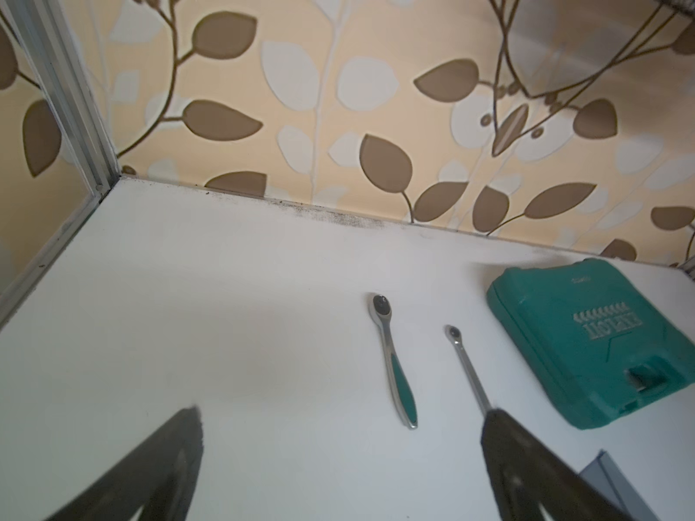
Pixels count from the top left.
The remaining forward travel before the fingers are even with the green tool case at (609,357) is 8.0 in.
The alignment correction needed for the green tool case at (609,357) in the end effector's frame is 12.8 in right and 6.7 in down.
